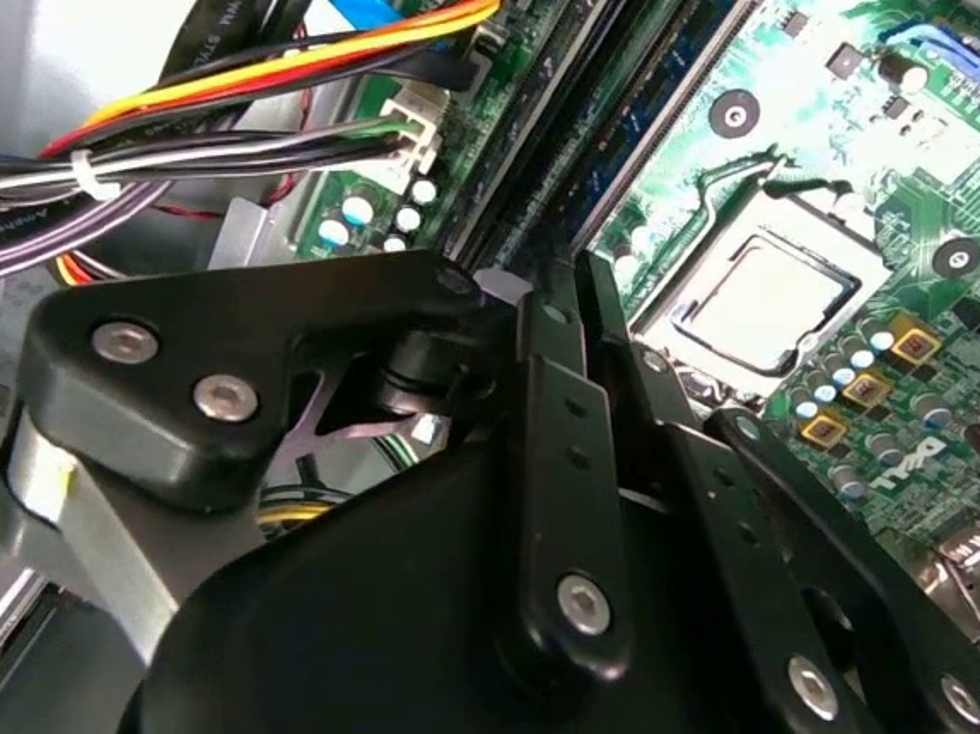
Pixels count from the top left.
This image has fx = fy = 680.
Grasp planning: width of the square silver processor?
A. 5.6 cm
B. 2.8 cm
A. 5.6 cm
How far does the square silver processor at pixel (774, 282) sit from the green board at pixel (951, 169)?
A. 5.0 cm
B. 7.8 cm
A. 5.0 cm
